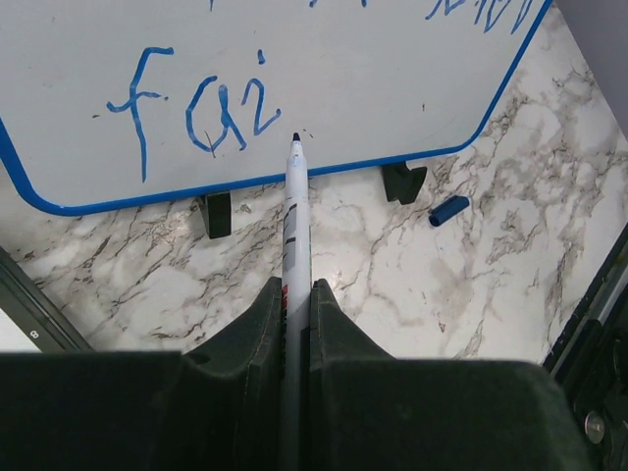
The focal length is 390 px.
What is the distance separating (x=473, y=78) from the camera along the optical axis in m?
0.252

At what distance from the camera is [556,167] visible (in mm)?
420

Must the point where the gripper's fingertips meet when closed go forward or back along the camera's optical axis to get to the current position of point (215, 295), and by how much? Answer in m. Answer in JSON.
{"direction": "forward", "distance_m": 0.084}

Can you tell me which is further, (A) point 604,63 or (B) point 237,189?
(A) point 604,63

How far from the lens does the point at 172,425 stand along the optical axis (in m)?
0.042

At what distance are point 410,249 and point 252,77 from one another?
0.185 meters

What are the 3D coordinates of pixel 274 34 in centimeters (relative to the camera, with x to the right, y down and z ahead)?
(-1.9, -9.4, 17.4)

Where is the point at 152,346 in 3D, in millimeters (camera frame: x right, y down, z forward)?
(-92, 60, 213)

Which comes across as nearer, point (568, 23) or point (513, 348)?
point (513, 348)

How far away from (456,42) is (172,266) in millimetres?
213

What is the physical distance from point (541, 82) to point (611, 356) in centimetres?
30.6

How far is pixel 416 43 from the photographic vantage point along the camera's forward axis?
21.2 centimetres

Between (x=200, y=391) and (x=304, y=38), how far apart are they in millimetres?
178

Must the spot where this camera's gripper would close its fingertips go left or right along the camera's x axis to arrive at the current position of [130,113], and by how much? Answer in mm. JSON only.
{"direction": "left", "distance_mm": 77}

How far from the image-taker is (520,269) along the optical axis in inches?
14.44

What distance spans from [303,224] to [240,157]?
0.321ft

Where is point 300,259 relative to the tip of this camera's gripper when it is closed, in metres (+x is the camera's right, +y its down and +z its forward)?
(0.001, -0.012, -0.022)

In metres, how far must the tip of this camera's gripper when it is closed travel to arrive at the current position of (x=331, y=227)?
0.132

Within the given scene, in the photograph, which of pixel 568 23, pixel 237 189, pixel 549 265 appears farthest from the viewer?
pixel 568 23

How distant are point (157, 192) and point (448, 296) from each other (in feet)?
0.782

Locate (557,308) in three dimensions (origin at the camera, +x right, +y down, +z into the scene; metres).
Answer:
(0.244, 0.069, 0.385)

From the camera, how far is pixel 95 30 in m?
0.143

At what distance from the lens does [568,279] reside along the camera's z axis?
1.312 feet

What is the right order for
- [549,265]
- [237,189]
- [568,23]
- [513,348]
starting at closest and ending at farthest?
[237,189] < [513,348] < [549,265] < [568,23]

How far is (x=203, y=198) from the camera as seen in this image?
220 mm

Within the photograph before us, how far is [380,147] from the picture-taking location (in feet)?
0.847
